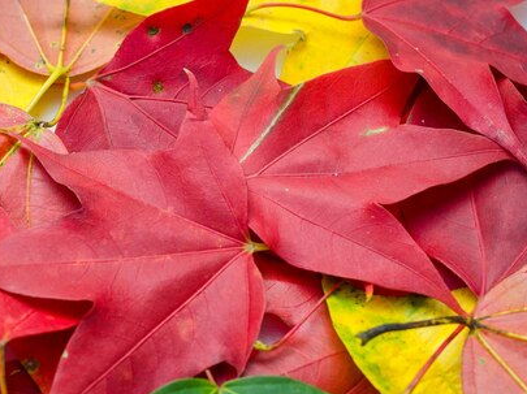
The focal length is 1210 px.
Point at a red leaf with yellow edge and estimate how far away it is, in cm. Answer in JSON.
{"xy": [342, 172], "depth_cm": 26.9}
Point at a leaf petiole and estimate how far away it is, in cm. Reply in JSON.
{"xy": [411, 325], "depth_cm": 26.3}
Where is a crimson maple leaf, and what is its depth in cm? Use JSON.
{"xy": [138, 271], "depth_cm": 25.6}
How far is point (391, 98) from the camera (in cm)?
27.7
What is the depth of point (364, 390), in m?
0.27
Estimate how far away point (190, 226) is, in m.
0.26
